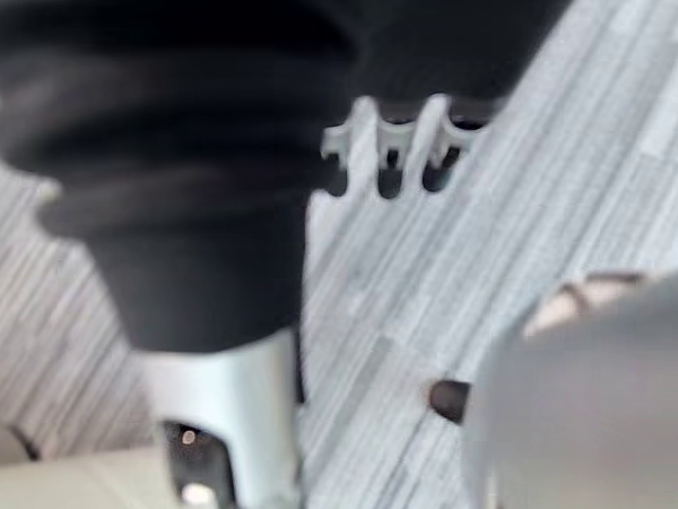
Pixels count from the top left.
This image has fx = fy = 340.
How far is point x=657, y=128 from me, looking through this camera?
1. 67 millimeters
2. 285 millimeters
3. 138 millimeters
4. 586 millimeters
4
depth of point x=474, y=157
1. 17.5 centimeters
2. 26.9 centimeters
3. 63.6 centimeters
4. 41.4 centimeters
3
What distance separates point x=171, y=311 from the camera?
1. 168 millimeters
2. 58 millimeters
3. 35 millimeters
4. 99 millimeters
4
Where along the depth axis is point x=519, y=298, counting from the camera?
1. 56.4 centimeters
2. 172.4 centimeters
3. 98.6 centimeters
1
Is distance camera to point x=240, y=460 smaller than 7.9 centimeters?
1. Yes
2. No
2
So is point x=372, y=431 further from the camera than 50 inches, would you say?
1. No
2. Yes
1
